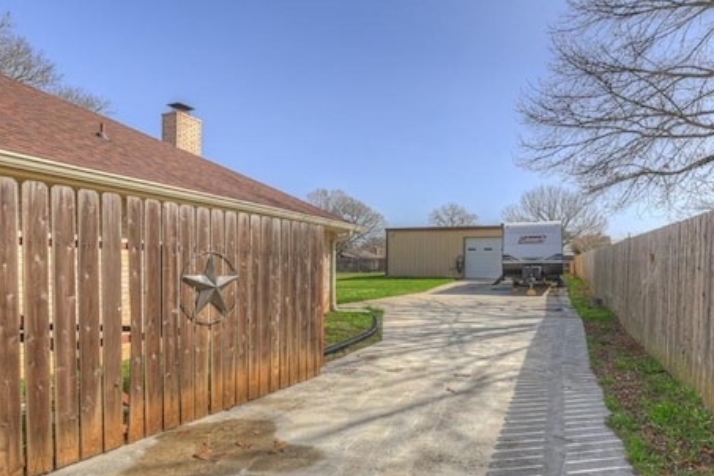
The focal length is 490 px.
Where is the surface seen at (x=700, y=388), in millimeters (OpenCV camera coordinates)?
(3375, 1476, 4493)

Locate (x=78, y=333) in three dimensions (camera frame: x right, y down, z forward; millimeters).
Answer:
(-1929, 675, 3570)

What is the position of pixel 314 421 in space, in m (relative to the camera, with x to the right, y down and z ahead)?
(-0.38, 1.66, 4.39)

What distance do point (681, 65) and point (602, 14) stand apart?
1.71 metres

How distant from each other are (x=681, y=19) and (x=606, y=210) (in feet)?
12.7

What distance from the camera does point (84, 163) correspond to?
5931mm

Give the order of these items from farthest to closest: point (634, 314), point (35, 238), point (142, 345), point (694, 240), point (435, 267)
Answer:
point (435, 267) → point (634, 314) → point (694, 240) → point (142, 345) → point (35, 238)

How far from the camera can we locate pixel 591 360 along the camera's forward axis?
6866 millimetres

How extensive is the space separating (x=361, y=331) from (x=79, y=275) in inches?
247

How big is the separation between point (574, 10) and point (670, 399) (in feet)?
25.0

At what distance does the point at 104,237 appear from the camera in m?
3.77

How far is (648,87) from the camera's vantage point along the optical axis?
902cm

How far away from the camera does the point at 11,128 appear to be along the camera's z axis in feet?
19.9

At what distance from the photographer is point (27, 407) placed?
129 inches

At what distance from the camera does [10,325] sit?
10.5 ft

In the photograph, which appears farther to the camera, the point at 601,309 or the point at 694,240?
the point at 601,309

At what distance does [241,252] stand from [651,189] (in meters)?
8.79

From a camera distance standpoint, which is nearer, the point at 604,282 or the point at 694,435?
the point at 694,435

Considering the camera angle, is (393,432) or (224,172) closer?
(393,432)

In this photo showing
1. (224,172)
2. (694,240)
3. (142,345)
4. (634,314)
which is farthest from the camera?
(224,172)

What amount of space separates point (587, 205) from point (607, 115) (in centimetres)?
271

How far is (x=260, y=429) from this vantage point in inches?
166

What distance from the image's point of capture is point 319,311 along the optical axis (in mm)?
6237
